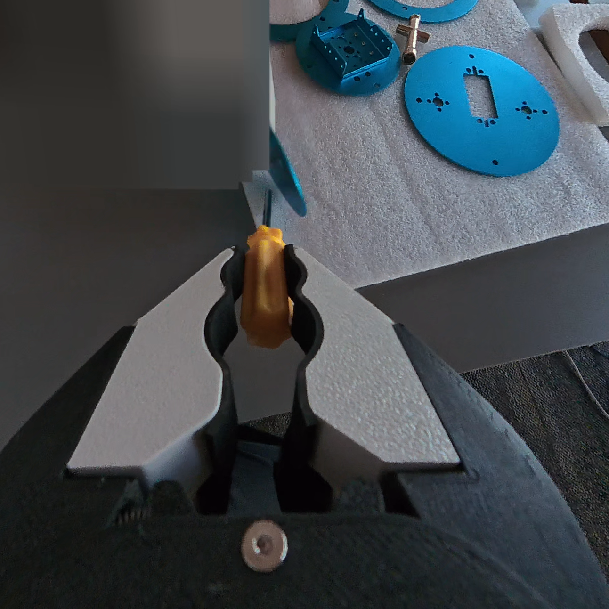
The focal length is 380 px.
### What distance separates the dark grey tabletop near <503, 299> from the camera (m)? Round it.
About 0.25 m.

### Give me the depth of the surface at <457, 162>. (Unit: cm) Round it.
I'd estimate 27 cm.

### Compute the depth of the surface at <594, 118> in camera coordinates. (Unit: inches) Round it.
The depth is 12 in.

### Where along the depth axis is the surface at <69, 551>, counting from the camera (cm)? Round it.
About 5 cm.

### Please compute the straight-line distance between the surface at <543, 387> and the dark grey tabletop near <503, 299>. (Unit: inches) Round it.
Roughly 37 in.

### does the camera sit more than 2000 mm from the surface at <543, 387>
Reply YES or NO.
NO

